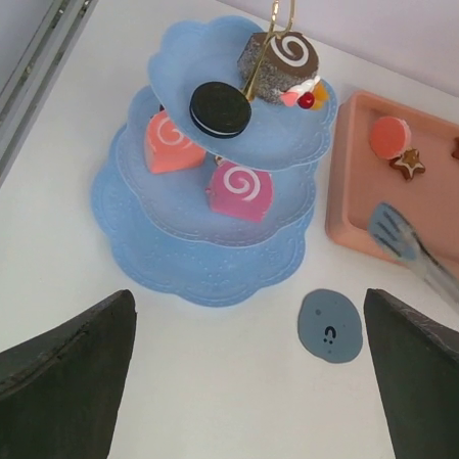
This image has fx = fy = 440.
> Where is the black cookie seen at (221, 111) left-right relative to the gripper fingers, and how far?
Options: 22mm to the left | 22mm to the right
22mm to the left
> How far past the fingertips, in the pointing direction, is the black cookie seen at (221, 111)?
Options: 373mm | 203mm
203mm
